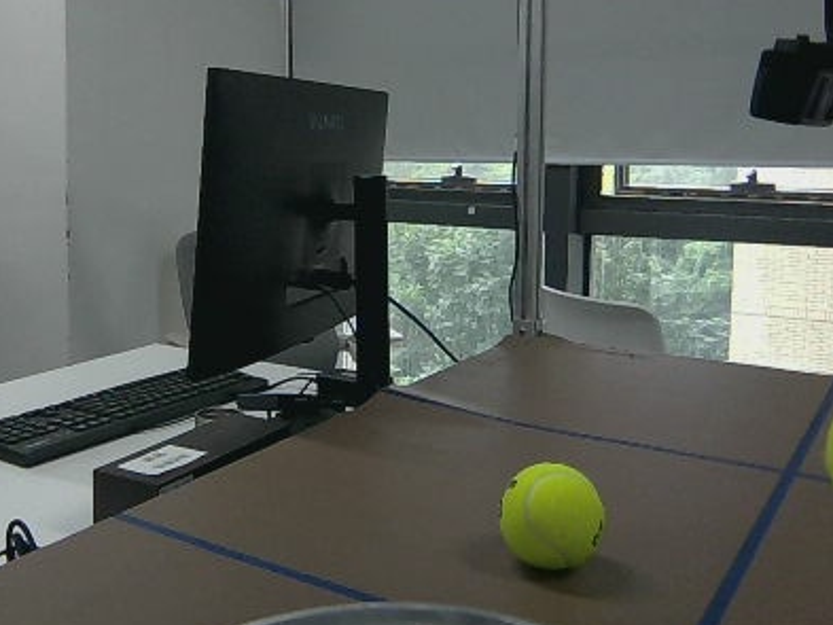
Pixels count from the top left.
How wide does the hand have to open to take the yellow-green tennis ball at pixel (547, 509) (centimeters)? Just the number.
6.5

